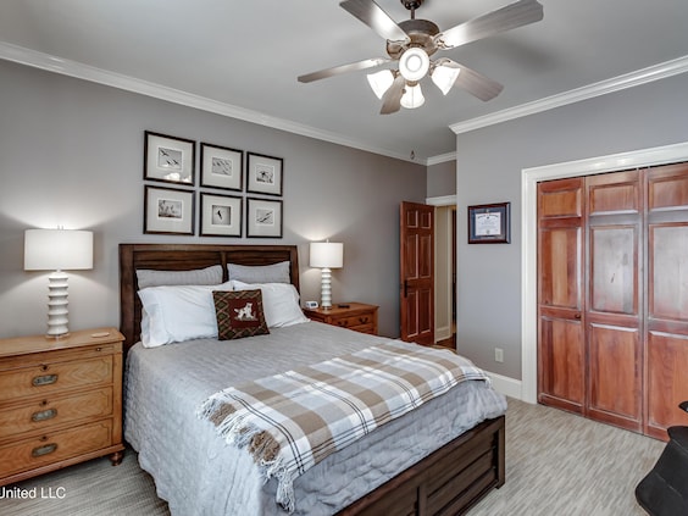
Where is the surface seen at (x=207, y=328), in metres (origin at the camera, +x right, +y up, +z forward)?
(-0.98, -0.51, 2.75)

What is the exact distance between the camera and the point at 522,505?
206 cm

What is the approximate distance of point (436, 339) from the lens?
573 centimetres

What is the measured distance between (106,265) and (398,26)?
2.63m

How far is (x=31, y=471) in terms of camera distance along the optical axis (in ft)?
7.25

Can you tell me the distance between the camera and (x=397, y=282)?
5.09 meters

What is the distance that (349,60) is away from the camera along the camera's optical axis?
105 inches

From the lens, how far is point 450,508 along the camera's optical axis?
1.89 metres

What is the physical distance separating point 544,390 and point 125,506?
326 cm

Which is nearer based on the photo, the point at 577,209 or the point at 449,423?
the point at 449,423

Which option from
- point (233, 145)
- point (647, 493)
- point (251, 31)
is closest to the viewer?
point (647, 493)

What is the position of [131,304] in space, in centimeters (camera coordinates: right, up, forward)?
(-163, -36, 294)

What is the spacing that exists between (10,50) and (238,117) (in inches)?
62.9

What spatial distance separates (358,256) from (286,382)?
2.96 meters

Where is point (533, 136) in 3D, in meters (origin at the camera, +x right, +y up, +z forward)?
(1.73, 1.11, 3.41)

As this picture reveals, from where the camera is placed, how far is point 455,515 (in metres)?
1.92

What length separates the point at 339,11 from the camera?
83.2 inches

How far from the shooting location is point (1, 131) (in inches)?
100

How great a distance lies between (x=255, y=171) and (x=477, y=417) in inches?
114

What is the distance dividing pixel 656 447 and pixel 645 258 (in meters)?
1.36

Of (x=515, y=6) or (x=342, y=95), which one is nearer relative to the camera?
(x=515, y=6)

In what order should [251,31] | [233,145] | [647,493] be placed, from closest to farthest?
[647,493] < [251,31] < [233,145]

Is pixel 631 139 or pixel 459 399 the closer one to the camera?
pixel 459 399
